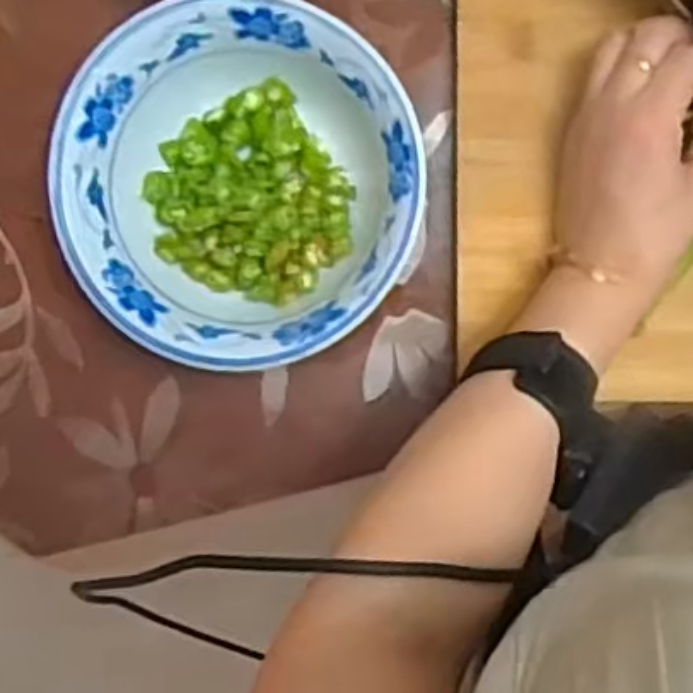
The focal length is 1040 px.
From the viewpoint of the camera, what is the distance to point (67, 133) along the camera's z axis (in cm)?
52.3

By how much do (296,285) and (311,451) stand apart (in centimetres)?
9.6

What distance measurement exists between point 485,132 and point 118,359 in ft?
0.782

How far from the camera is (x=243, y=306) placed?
556 mm

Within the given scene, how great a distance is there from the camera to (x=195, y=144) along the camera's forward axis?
0.552 metres

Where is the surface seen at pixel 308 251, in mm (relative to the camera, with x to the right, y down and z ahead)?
(-19, -49, 548)

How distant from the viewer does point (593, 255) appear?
492 millimetres

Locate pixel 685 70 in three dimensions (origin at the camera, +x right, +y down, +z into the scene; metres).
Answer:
(0.158, -0.128, 0.475)

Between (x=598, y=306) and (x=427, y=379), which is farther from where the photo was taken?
(x=427, y=379)

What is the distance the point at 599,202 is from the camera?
49.1cm

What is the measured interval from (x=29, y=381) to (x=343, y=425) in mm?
180

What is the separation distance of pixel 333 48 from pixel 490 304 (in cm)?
15.1

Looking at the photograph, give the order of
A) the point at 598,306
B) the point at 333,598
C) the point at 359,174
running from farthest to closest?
the point at 359,174
the point at 598,306
the point at 333,598

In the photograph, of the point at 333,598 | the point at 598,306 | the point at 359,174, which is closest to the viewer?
the point at 333,598

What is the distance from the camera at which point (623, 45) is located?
48.3 centimetres

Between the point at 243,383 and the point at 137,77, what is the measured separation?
16.7 centimetres

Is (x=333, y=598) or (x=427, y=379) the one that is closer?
(x=333, y=598)

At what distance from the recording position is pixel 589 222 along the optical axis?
19.65 inches

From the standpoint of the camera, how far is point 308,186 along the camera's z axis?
0.551 meters

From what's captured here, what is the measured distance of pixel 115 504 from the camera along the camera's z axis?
59.6 cm

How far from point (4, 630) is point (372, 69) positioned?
2085mm

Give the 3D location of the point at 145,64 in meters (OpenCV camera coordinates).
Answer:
(-0.097, -0.139, 0.529)
